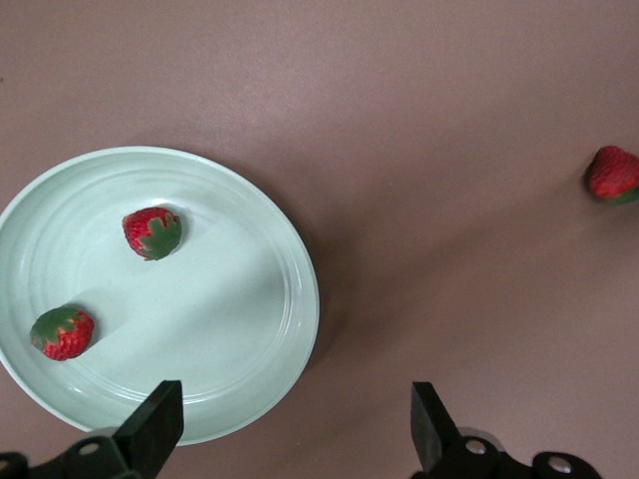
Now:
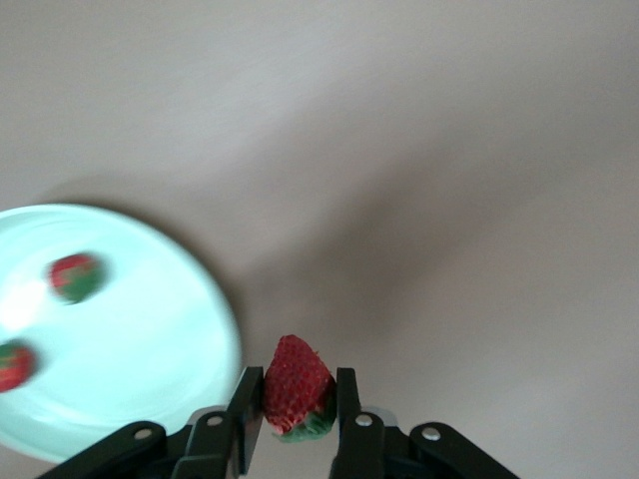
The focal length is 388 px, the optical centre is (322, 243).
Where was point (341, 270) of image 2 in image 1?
[423, 235]
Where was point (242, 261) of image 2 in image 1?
[324, 222]
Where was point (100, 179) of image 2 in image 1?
[185, 127]
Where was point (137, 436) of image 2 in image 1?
on the gripper
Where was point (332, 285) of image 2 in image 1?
[413, 250]
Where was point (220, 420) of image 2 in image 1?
on the gripper
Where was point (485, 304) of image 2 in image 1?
[558, 274]
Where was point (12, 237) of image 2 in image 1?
[86, 185]
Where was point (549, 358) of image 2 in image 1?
[614, 332]
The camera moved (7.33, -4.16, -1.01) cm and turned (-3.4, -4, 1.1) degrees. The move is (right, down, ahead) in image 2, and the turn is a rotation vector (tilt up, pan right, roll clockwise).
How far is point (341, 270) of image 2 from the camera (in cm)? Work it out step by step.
In image 1: (423, 235)
Lens distortion: small
With the camera's turn undone = (423, 235) rotated by (3.4, 4, -1.1) degrees = (452, 209)
Shift in x = 452 - 341 = 111 px
Pixels from centre = 452 - 322 = 130 px
Depth = (focal length · move right - pixels from centre · move ahead) / shift = (388 · 7.33 - 130 · (-1.01)) / 111 = (2844.04 - (-131.3)) / 111 = 2975.34 / 111 = 26.8 cm
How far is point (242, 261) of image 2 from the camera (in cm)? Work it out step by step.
In image 1: (324, 222)
Lens distortion: small
With the camera's turn undone = (324, 222) rotated by (3.4, 4, -1.1) degrees = (351, 198)
Shift in x = 351 - 242 = 109 px
Pixels from centre = 351 - 322 = 29 px
Depth = (focal length · move right - pixels from centre · move ahead) / shift = (388 · 7.33 - 29 · (-1.01)) / 109 = (2844.04 - (-29.29)) / 109 = 2873.33 / 109 = 26.4 cm
